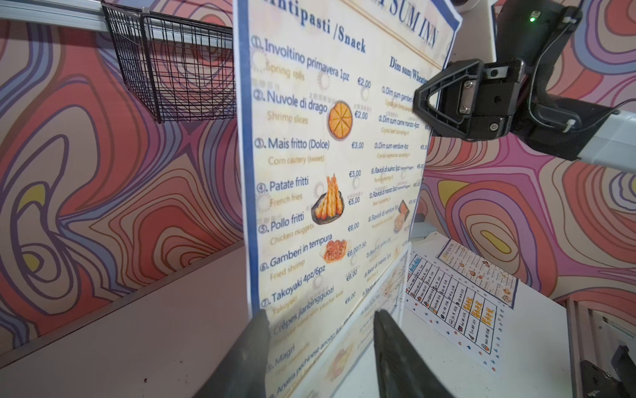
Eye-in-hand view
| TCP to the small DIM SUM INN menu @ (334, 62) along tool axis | 6.7 cm |
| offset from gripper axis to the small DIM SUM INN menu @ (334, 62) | right: 0.8 cm, up: 9.3 cm |
